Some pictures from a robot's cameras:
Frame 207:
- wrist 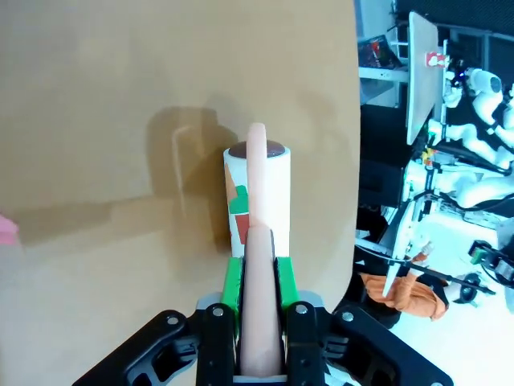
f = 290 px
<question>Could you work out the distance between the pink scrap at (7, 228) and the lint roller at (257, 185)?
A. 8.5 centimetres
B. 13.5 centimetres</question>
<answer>B. 13.5 centimetres</answer>
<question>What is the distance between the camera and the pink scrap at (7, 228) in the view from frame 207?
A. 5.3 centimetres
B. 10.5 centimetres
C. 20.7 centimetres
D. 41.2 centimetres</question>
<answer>B. 10.5 centimetres</answer>
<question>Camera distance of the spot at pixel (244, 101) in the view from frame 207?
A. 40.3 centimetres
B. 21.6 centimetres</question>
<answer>B. 21.6 centimetres</answer>
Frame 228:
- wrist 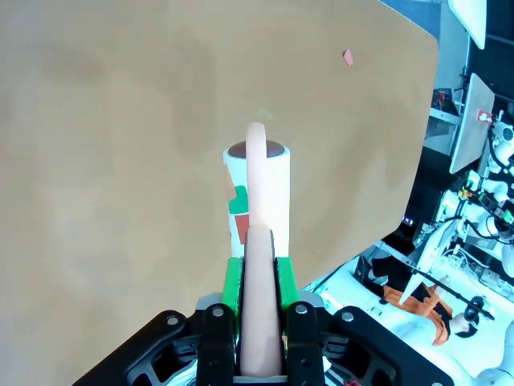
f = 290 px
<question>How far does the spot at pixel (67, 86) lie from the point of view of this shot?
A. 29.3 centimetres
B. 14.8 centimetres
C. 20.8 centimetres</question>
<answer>C. 20.8 centimetres</answer>
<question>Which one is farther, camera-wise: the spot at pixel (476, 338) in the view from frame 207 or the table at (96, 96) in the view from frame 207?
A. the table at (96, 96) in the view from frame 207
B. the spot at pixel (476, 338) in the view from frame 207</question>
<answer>B. the spot at pixel (476, 338) in the view from frame 207</answer>
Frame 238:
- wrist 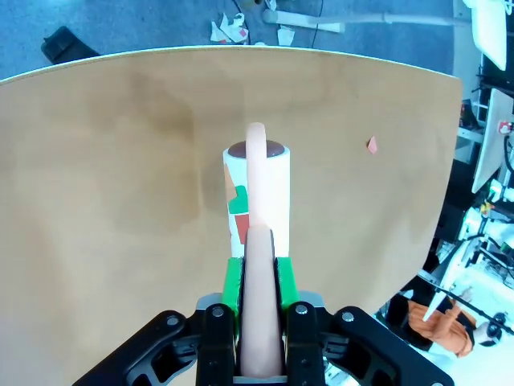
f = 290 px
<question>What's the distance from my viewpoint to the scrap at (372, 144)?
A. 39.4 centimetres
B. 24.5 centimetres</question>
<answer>A. 39.4 centimetres</answer>
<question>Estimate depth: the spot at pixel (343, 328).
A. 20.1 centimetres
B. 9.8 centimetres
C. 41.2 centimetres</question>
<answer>B. 9.8 centimetres</answer>
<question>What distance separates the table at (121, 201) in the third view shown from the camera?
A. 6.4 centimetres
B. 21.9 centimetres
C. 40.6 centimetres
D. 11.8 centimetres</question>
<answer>B. 21.9 centimetres</answer>
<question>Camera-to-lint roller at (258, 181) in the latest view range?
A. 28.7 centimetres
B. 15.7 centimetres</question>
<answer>B. 15.7 centimetres</answer>
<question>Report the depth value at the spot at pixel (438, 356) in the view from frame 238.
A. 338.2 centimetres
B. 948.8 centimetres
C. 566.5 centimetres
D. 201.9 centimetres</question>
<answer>D. 201.9 centimetres</answer>
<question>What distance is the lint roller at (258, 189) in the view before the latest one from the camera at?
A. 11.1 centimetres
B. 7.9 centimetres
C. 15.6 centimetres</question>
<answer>C. 15.6 centimetres</answer>
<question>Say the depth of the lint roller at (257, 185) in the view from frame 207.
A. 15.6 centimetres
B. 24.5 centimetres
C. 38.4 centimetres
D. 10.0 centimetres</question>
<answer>A. 15.6 centimetres</answer>
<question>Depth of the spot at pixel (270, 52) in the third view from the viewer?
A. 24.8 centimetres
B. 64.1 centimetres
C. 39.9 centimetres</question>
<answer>A. 24.8 centimetres</answer>
